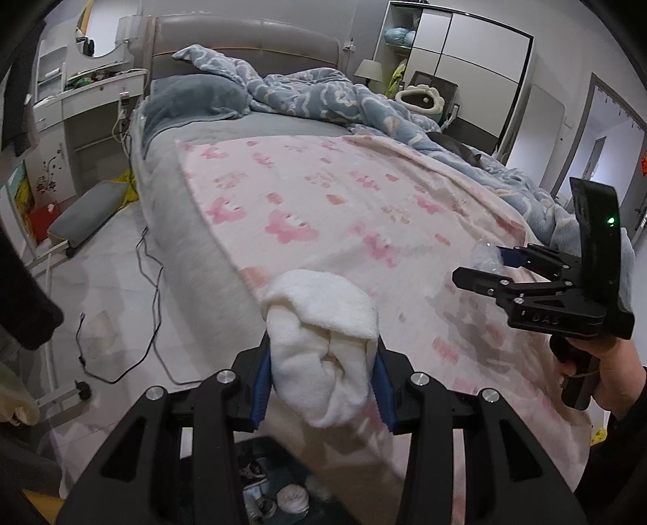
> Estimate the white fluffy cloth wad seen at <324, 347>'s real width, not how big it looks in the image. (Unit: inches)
Approximately 1.6 inches.
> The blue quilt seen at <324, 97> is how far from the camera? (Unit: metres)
Approximately 0.763 metres.
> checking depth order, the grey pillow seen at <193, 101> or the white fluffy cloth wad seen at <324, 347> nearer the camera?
The white fluffy cloth wad.
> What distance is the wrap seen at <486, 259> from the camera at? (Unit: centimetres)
Approximately 19.2 centimetres.
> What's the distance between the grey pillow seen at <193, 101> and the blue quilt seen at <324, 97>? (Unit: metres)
Approximately 0.474 metres.
